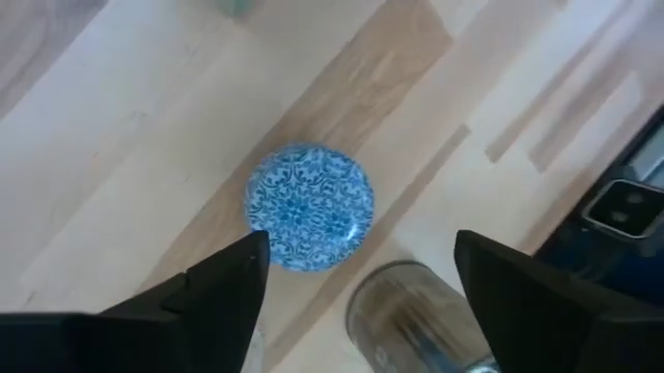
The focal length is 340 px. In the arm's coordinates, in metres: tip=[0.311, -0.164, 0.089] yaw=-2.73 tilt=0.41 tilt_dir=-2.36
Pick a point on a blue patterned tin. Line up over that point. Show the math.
Blue patterned tin: at (309, 208)
Going straight down, the gripper lands at: (310, 206)
Gap right in the image: about 0.000 m
Gap up in the image: about -0.001 m
Image right, in the arm's axes = (cos(yaw), sin(yaw)) = (cos(-2.73), sin(-2.73)) = (-0.916, -0.400)
Image up, in the arm's axes = (-sin(yaw), cos(yaw)) = (0.400, -0.916)
Move = gap right * image right + gap up * image up = 0.000 * (-0.916, -0.400) + (-0.001) * (0.400, -0.916) = (0.000, 0.001) m
Goal = tip + move = (0.311, -0.164) + (0.000, 0.001) = (0.311, -0.163) m
Distance to move = sqrt(0.000^2 + 0.001^2) = 0.001 m
Lined up to begin with (within 0.02 m)? 0.001 < 0.02, so yes
